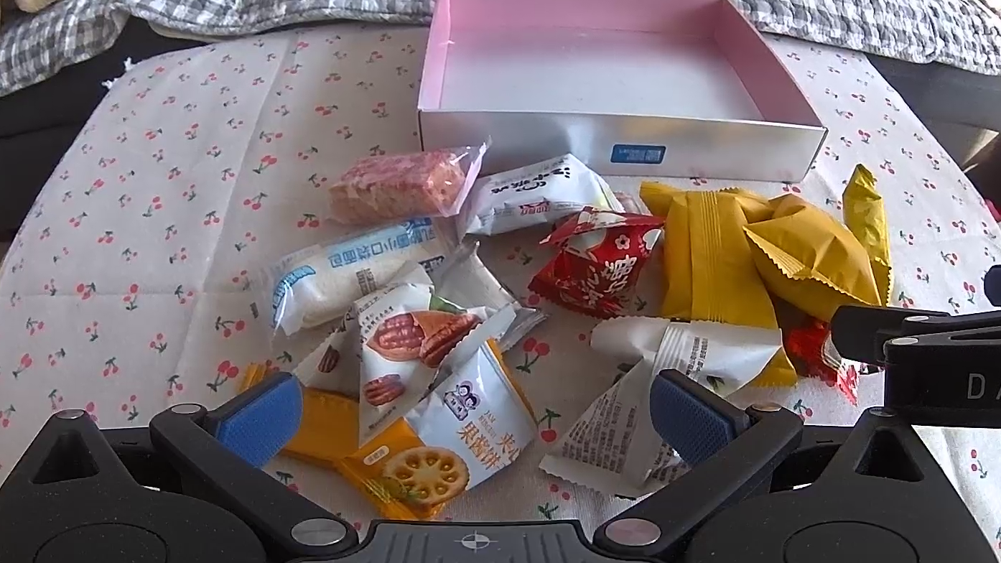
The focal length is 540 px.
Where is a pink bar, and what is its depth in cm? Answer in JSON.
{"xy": [398, 189], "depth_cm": 26.2}
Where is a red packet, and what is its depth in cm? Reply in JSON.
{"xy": [592, 264], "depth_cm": 21.4}
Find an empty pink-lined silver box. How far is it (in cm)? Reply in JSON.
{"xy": [620, 142], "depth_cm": 29.2}
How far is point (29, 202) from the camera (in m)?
0.600
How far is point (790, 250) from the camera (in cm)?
19.1
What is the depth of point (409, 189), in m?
0.258
